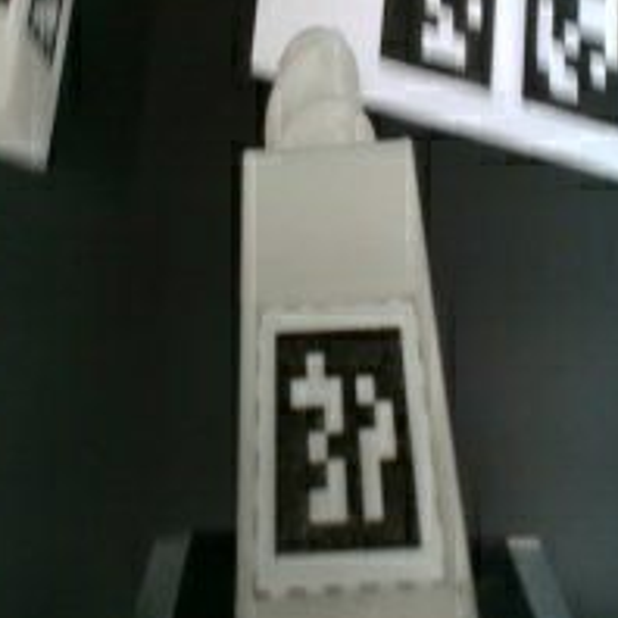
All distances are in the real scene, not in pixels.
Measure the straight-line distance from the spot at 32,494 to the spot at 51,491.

Approximately 0.7 centimeters.

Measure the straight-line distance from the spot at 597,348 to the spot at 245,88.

Approximately 15.5 centimeters.

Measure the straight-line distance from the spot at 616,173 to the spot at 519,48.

Approximately 5.0 centimeters.

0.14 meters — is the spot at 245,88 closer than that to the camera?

No.

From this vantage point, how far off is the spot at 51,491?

Its depth is about 18.3 centimeters.

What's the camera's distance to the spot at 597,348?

The camera is 20.0 centimeters from the spot at 597,348.

